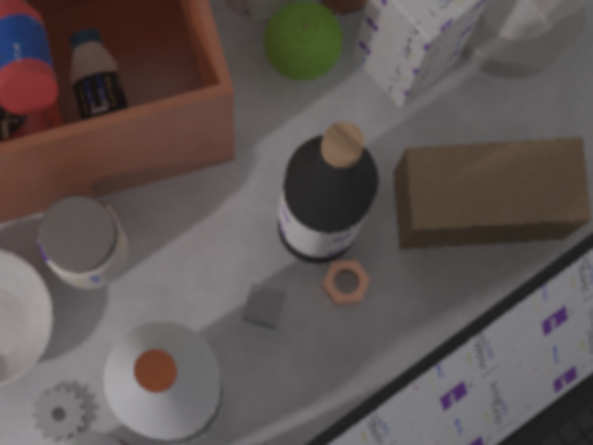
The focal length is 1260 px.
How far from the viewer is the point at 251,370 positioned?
117.8 centimetres

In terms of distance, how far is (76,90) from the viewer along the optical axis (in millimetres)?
1187

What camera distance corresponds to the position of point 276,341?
1185 millimetres

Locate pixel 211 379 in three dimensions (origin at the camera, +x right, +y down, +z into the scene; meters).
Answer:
(-0.063, 0.117, 0.933)

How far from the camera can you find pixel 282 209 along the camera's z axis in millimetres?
1096

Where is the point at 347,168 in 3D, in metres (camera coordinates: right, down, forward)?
(0.037, -0.040, 0.936)

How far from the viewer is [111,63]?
1.19 m

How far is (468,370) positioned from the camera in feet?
3.40

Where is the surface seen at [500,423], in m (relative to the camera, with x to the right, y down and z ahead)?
(0.181, 0.179, 1.132)

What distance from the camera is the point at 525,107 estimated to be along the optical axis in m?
1.24

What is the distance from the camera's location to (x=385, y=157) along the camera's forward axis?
122.6 cm

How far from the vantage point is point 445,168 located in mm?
1128
